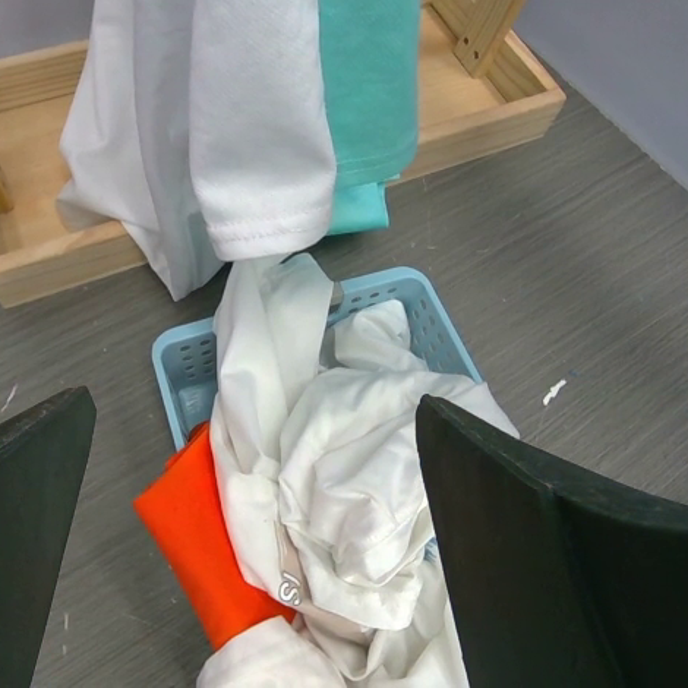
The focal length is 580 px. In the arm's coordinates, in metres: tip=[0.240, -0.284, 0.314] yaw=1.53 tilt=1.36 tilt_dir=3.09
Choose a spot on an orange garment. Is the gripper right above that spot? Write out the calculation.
Orange garment: at (205, 549)
Where the gripper would land: (238, 526)
Gap right in the image ~ -0.019 m
Gap up in the image ~ -0.012 m
Image right, in the arm's axes = (cos(yaw), sin(yaw)) = (cos(1.53), sin(1.53)) = (0.041, 0.999)
Image up, in the arm's axes = (-sin(yaw), cos(yaw)) = (-0.999, 0.041)
Move = gap right * image right + gap up * image up = -0.019 * (0.041, 0.999) + (-0.012) * (-0.999, 0.041) = (0.011, -0.019) m
Target = tip + move = (0.240, -0.284) + (0.011, -0.019) = (0.251, -0.303) m
Length of the move = sqrt(0.011**2 + (-0.019)**2) = 0.022 m
Lined up (within 0.02 m)? 0.022 >= 0.02, so no
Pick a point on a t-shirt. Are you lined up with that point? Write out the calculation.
T-shirt: at (372, 469)
Where the gripper would land: (238, 526)
Gap right in the image ~ 0.070 m
Gap up in the image ~ 0.025 m
Image right, in the arm's axes = (cos(yaw), sin(yaw)) = (cos(1.53), sin(1.53)) = (0.041, 0.999)
Image up, in the arm's axes = (-sin(yaw), cos(yaw)) = (-0.999, 0.041)
Move = gap right * image right + gap up * image up = 0.070 * (0.041, 0.999) + 0.025 * (-0.999, 0.041) = (-0.022, 0.071) m
Target = tip + move = (0.240, -0.284) + (-0.022, 0.071) = (0.218, -0.213) m
Length of the move = sqrt((-0.022)**2 + 0.071**2) = 0.074 m
Lined up (within 0.02 m)? 0.074 >= 0.02, so no
